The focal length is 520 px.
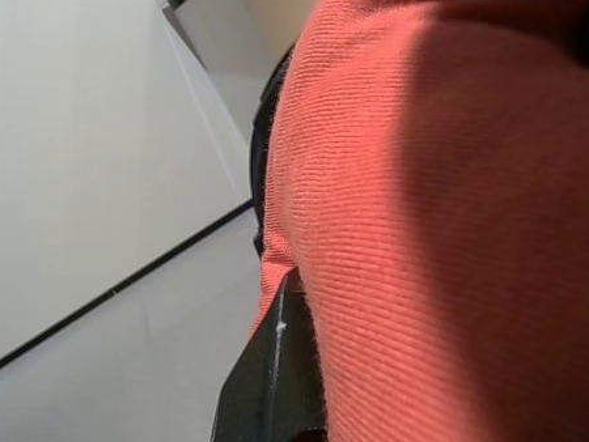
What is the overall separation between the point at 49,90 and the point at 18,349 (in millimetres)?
906

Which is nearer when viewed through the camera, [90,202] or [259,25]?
[259,25]

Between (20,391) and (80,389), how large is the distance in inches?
12.01

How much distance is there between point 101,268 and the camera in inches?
72.25

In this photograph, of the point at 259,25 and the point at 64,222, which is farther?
the point at 64,222

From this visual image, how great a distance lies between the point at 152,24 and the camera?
1644mm

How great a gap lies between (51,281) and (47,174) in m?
0.38

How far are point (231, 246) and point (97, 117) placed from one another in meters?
0.60

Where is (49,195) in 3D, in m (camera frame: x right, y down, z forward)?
(-0.800, -0.082, 1.701)

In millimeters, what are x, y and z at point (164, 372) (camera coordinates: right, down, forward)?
(-326, 382, 1297)

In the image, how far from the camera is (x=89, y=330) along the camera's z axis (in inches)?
67.95

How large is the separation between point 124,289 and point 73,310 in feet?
0.62

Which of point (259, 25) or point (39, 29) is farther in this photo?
point (39, 29)

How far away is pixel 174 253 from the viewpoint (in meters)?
1.91

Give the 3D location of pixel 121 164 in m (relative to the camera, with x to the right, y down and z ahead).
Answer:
(-0.581, -0.190, 1.746)

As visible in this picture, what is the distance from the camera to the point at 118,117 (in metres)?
1.70

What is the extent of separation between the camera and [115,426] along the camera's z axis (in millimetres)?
1203

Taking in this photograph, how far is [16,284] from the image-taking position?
1.75 metres

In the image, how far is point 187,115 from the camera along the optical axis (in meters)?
1.77

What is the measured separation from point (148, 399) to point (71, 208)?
796 millimetres

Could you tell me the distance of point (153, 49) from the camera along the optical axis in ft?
5.47
